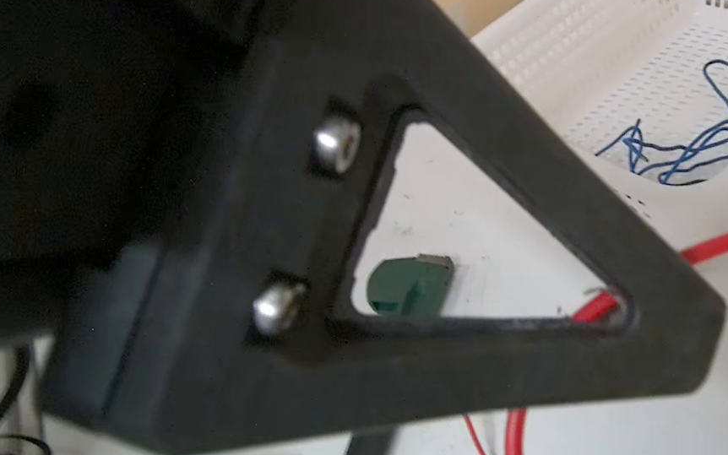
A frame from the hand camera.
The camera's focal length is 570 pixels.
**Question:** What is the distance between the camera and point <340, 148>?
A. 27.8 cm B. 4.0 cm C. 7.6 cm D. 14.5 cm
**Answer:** C

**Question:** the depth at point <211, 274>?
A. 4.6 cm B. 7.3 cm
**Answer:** B

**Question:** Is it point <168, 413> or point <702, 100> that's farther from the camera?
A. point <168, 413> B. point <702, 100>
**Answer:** B

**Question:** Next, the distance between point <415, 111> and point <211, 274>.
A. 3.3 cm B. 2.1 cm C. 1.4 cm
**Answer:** A

